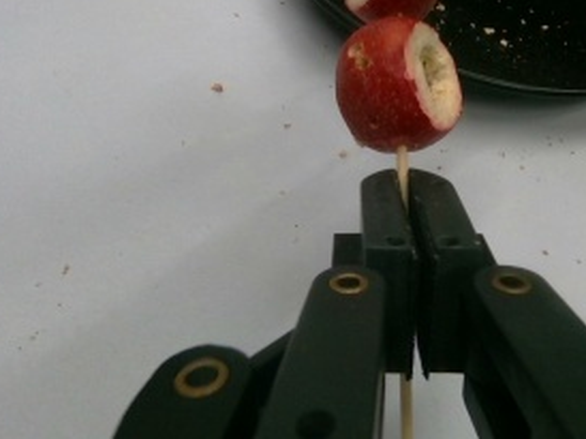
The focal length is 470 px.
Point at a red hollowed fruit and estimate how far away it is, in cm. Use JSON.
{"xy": [396, 78], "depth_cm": 8.2}
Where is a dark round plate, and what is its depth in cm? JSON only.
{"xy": [561, 18], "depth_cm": 22.9}
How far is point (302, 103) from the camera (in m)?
0.18
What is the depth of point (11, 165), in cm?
14.8
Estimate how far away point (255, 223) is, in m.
0.15
